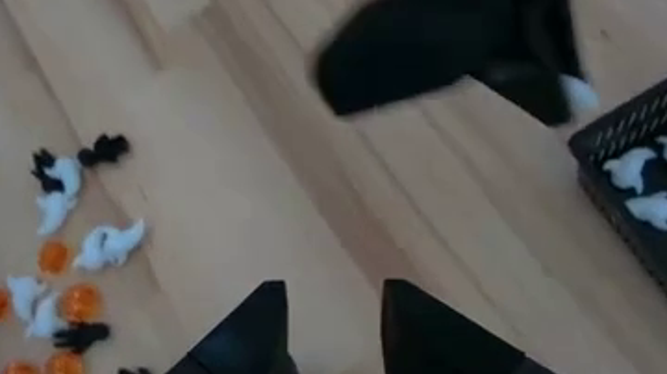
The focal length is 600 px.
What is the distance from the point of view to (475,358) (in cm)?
7.6

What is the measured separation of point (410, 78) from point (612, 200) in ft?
0.603

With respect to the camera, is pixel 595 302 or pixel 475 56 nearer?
pixel 475 56

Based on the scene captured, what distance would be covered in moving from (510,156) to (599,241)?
0.070 metres

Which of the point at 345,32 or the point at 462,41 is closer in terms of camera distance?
the point at 462,41

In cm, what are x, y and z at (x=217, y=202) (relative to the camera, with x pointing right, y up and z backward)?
(-7.6, -1.0, -39.2)

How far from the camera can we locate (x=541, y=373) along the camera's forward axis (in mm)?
73

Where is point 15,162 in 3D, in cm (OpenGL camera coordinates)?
(-23.0, 1.8, -41.8)

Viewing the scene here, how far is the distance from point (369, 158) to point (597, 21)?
170 mm

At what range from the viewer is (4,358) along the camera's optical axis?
374mm

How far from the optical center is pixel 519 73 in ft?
0.854

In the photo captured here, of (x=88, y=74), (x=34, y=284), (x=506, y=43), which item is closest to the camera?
(x=506, y=43)

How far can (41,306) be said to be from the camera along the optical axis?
1.234 feet

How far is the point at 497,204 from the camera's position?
0.373 metres

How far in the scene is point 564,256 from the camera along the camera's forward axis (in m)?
0.359

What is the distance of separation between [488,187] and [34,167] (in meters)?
0.308

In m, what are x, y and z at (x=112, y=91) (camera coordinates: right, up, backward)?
(-0.161, 0.069, -0.428)

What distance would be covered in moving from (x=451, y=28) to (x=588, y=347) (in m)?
0.231

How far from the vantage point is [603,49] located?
397 millimetres

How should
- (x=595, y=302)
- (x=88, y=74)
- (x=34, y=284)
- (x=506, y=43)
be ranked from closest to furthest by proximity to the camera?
1. (x=506, y=43)
2. (x=595, y=302)
3. (x=34, y=284)
4. (x=88, y=74)

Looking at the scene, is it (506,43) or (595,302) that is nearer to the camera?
(506,43)

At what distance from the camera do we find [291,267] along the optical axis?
374 millimetres

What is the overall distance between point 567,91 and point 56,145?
334 mm
